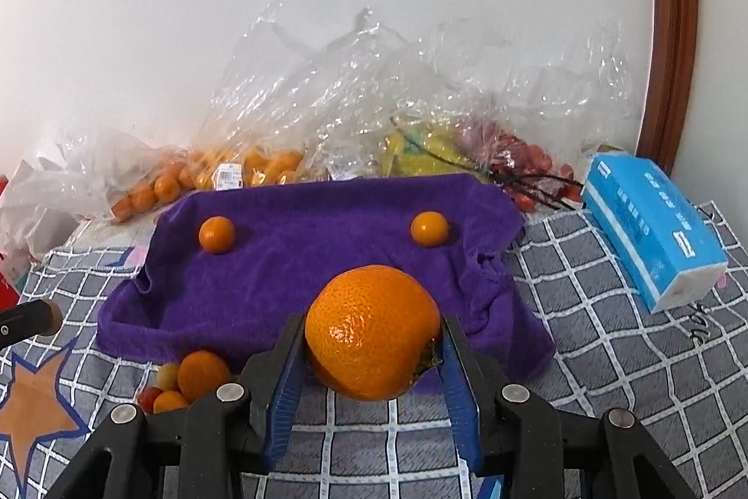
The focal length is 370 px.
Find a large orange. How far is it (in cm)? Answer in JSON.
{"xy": [374, 323], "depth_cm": 9.8}
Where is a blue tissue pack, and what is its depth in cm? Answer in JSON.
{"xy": [670, 253], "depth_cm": 21.3}
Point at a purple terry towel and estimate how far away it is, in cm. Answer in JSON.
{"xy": [229, 304], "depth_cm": 30.6}
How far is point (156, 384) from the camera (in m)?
0.244
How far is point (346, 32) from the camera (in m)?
0.422
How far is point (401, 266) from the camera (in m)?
0.321
